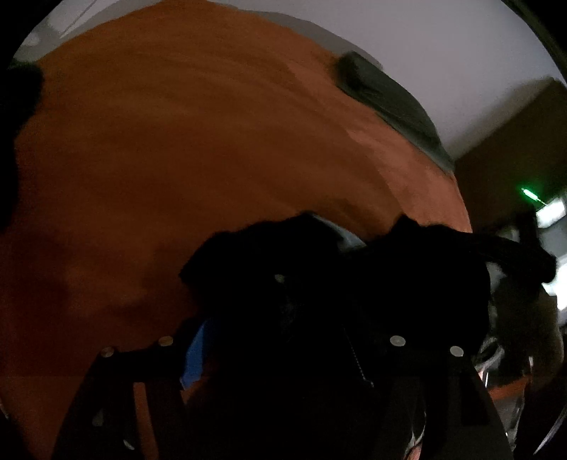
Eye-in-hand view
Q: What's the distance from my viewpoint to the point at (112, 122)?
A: Around 14.1 cm
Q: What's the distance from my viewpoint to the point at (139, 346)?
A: Around 10.2 cm
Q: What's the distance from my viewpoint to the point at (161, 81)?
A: Around 18.6 cm
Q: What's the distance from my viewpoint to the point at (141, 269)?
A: Around 12.1 cm
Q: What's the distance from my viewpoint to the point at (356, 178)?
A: Around 27.2 cm
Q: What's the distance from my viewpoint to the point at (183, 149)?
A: Around 16.8 cm
